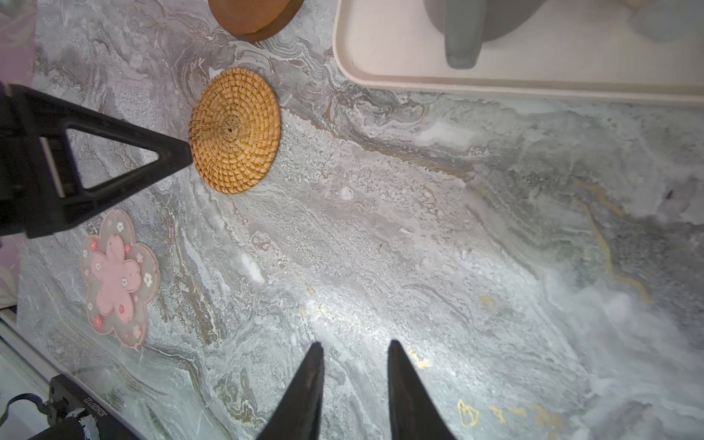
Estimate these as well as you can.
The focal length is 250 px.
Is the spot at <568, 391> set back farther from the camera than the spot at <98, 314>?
No
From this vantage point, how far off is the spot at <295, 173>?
0.213 m
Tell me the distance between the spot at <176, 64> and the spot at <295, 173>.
0.187 m
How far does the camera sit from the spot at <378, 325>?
0.188 m
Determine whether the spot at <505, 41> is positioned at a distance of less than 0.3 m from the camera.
Yes
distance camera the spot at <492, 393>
0.162 m
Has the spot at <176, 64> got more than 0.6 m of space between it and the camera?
No
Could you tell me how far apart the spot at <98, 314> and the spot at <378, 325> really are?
0.373 m
